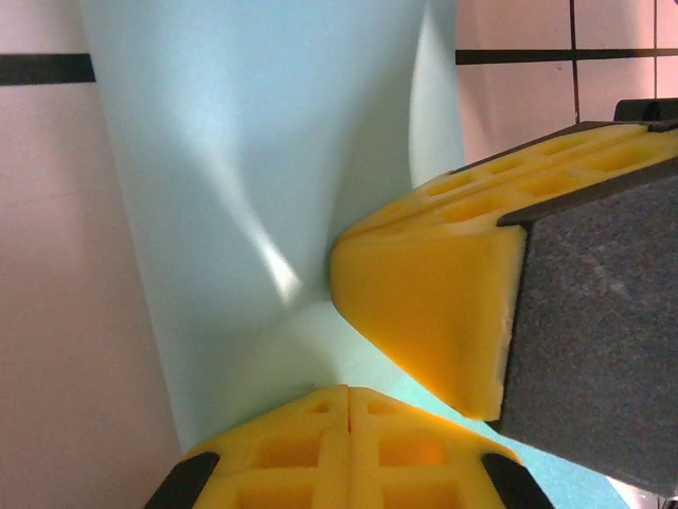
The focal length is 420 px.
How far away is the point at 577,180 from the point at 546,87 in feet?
0.328

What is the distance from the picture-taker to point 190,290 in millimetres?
72

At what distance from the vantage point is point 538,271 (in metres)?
0.058

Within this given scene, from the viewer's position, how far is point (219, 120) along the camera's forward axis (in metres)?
0.073

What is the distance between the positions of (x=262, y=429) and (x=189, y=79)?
6.0cm

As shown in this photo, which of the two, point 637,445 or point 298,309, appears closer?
point 637,445

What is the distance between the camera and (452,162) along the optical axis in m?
0.115

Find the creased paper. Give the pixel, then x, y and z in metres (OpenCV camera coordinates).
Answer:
(245,159), at (-0.017, -0.018, 0.076)

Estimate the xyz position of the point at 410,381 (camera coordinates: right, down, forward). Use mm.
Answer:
(19, 33, 111)

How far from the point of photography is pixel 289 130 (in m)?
0.082

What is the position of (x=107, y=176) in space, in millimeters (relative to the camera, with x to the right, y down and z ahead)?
(-35, -12, 63)

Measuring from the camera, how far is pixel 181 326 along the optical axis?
72mm

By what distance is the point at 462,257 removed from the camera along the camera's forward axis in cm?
6.2

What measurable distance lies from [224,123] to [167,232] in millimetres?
21

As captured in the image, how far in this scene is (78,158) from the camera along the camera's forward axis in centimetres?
6.0

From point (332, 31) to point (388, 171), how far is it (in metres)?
0.032

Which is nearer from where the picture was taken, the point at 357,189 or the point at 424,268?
the point at 424,268
